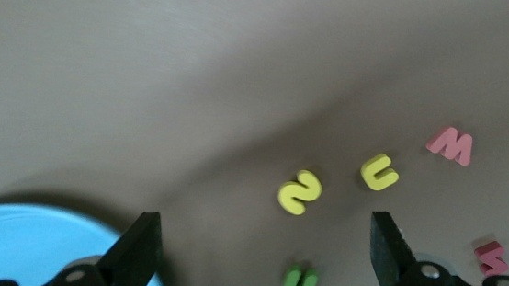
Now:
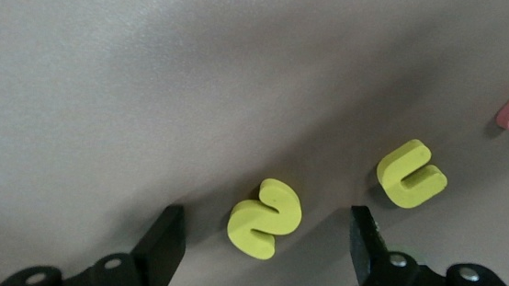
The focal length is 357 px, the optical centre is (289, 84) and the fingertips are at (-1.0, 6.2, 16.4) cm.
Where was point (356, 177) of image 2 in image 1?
[348, 171]
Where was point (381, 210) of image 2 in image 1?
[362, 191]
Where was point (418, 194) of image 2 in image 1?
[382, 183]
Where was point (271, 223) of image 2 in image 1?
[303, 194]
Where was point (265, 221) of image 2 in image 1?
[300, 192]
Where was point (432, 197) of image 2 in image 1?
[390, 185]
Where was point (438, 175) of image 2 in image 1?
[394, 173]
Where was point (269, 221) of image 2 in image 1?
[303, 193]
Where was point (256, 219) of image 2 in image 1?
[295, 191]
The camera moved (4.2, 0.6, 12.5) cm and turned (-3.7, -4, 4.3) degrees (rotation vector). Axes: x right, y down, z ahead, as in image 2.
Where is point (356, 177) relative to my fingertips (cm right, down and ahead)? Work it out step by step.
Same point in image 1: (348, 171)
Lens distortion: small
Without the rotation = (348, 171) rotated by (3.7, 4, -4.3) degrees = (379, 142)
Disparity in y = 142 - 177 = -35 px
Pixels from centre = 142 - 84 = 58 px
Depth = (focal length * move down - pixels from centre * move ahead) / disparity = (357 * 0.6 - 58 * 12.5) / (-35) = (214.2 - 725) / (-35) = -510.8 / (-35) = 14.6 cm
Right of the camera = (x - centre x) * depth / focal length = (356 - 289) * 14.6 / 357 = 2.7 cm
Down from the camera = (y - centre y) * depth / focal length = (177 - 84) * 14.6 / 357 = 3.8 cm
Offset = (right, down, depth) - fingertips = (2.7, 3.8, 14.6) - (-1.0, 6.2, 16.4) = (3.7, -2.4, -1.8) cm
Between the fingers? no
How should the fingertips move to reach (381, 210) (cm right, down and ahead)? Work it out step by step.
Same point in image 1: (362, 191)
Lens distortion: small
Without the rotation = (362, 191) rotated by (3.7, 4, -4.3) degrees = (394, 161)
Disparity in y = 161 - 210 = -49 px
Pixels from centre = 161 - 84 = 77 px
Depth = (focal length * move down - pixels from centre * move ahead) / disparity = (357 * 0.6 - 77 * 12.5) / (-49) = (214.2 - 962.5) / (-49) = -748.3 / (-49) = 15.3 cm
Right of the camera = (x - centre x) * depth / focal length = (381 - 289) * 15.3 / 357 = 3.9 cm
Down from the camera = (y - centre y) * depth / focal length = (210 - 84) * 15.3 / 357 = 5.4 cm
Offset = (right, down, depth) - fingertips = (3.9, 5.4, 15.3) - (-1.0, 6.2, 16.4) = (4.9, -0.8, -1.1) cm
Between the fingers? no
